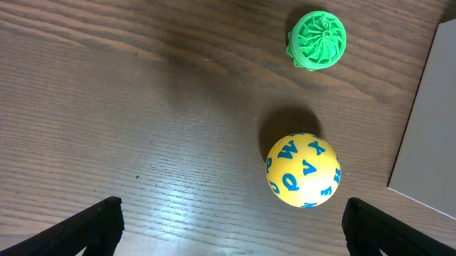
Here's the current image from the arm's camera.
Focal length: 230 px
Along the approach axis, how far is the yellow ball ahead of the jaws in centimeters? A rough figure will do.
About 8 centimetres

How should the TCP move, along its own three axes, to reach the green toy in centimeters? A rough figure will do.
8 centimetres right / 6 centimetres up / 15 centimetres forward

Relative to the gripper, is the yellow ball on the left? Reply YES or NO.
NO

